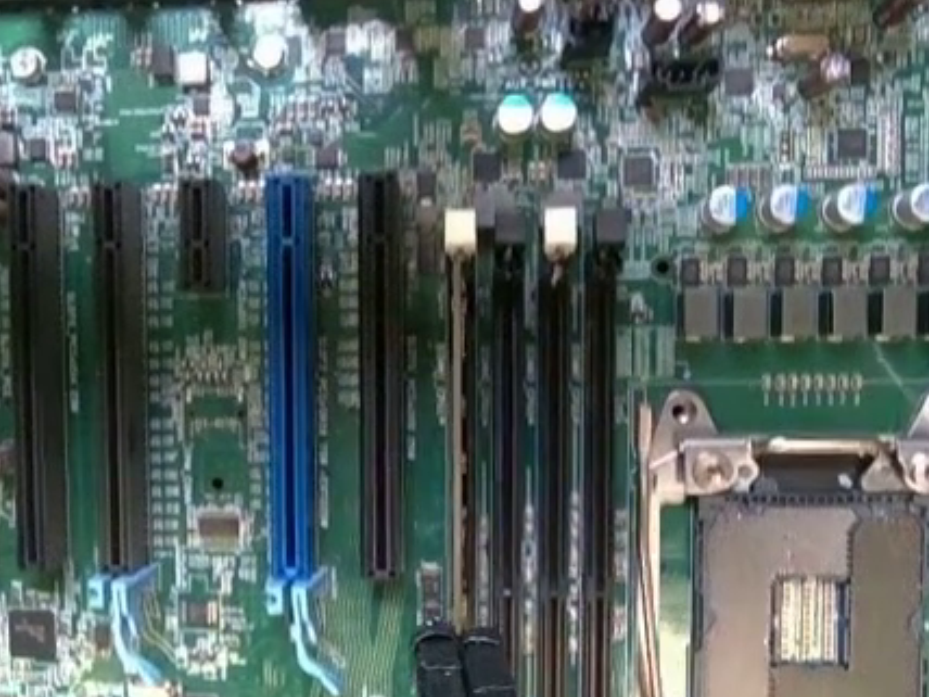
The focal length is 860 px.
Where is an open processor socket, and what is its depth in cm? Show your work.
Position in the image: (817, 611)
Edges: (697, 620), (921, 627)
Apparent size = √((921 − 697)² + (627 − 620)²) = 224 px
Physical size ≈ 4.8 cm
Distance from the camera = focal length × physical size ÷ apparent size = 860 × 4.8 ÷ 224 = 18.4 cm
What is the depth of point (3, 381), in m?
0.204
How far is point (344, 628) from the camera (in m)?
0.200
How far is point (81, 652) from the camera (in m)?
0.207
